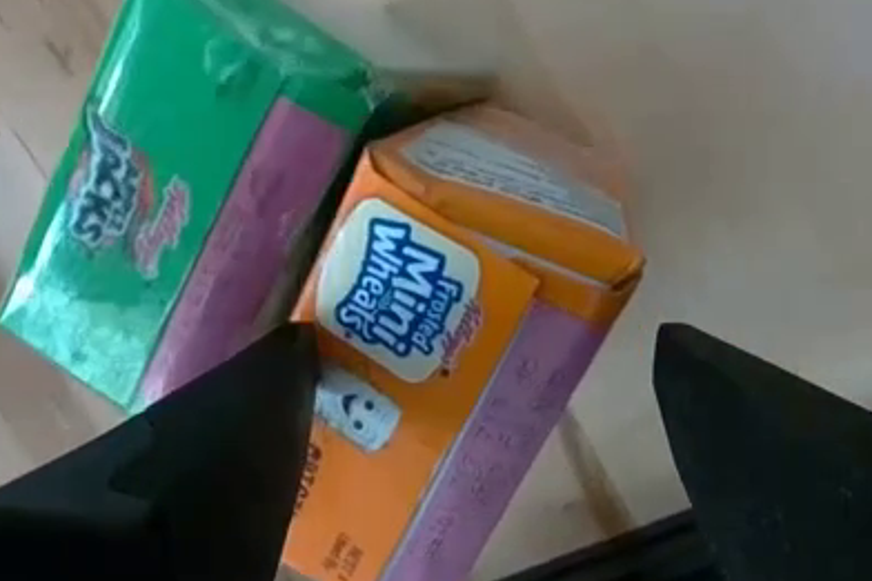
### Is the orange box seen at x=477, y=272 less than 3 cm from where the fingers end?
yes

